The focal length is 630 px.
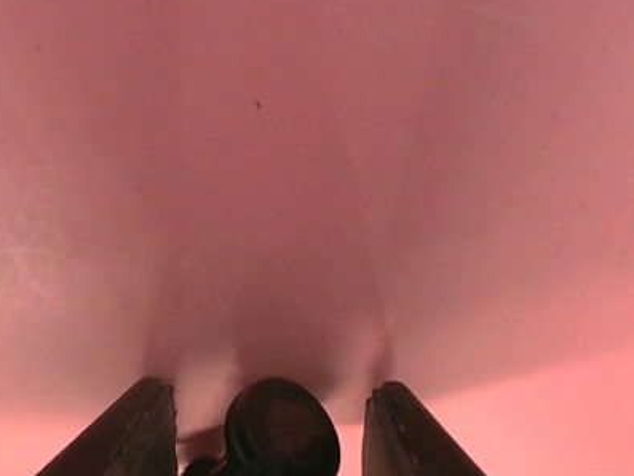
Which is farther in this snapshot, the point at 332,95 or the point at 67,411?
the point at 67,411

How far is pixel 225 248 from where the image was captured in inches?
3.21

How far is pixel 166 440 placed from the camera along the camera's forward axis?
82 millimetres

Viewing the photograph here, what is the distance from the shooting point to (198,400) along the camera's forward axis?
95 mm

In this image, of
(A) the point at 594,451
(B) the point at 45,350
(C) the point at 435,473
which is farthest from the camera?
(A) the point at 594,451

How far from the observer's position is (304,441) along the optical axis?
3.56 inches

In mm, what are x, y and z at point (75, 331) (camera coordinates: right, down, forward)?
(-34, 13, 86)

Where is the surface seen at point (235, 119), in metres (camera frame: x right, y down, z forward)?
(-0.010, -0.014, 0.072)

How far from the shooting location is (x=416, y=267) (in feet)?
0.28

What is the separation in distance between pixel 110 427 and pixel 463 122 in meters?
0.05

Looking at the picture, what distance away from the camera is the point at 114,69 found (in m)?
0.07

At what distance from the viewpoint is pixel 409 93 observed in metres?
0.07

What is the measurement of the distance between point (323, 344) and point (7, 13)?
0.195ft

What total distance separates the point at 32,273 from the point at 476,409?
0.07m

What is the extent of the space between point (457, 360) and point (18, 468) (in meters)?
0.07

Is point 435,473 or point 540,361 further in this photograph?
point 540,361

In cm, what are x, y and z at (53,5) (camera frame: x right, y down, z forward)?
(-2.8, -2.5, 6.3)

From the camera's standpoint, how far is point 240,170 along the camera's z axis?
0.249 ft

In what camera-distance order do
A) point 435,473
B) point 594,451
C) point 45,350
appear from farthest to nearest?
point 594,451, point 45,350, point 435,473

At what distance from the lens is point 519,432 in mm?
107

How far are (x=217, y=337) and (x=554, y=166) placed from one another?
0.05 metres

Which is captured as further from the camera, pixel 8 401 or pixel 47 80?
pixel 8 401
